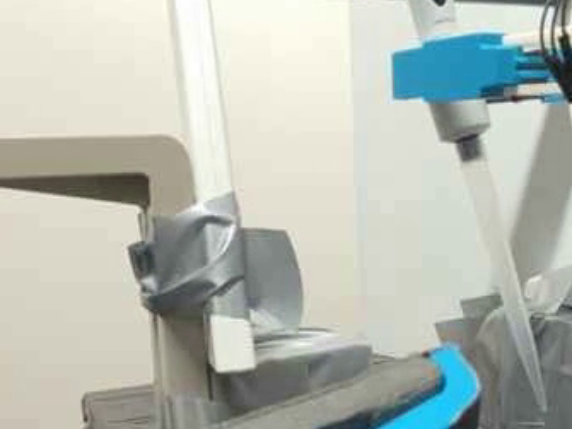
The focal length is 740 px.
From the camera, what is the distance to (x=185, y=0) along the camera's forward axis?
0.430 meters

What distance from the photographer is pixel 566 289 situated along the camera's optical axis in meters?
0.510

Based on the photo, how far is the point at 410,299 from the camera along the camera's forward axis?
0.715 m

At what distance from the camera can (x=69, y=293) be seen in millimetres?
1054

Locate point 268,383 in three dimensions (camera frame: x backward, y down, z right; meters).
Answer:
(-0.399, 0.091, -0.009)

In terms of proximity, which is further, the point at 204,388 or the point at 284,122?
the point at 284,122

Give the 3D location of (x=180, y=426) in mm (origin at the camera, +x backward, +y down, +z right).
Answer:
(-396, 112, -56)

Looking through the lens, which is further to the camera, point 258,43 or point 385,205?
point 258,43

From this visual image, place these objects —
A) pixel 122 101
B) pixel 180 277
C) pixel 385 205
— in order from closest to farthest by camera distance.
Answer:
pixel 180 277
pixel 385 205
pixel 122 101

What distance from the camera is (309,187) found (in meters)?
1.106

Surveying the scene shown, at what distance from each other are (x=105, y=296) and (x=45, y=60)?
31.7 cm

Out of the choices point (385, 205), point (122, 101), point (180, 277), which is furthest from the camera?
point (122, 101)

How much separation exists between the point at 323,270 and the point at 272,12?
1.241 ft

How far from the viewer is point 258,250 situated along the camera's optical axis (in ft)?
1.259

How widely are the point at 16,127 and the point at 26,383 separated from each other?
339mm

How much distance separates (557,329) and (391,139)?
0.315 m

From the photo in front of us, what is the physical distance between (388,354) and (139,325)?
45.5 centimetres

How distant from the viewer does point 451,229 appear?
666mm

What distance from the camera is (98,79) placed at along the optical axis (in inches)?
39.81

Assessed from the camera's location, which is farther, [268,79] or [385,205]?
[268,79]

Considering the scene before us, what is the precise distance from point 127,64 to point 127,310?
33.4 cm

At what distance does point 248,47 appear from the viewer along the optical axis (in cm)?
109.1

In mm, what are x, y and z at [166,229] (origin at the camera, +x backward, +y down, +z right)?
(-393, 8, -61)
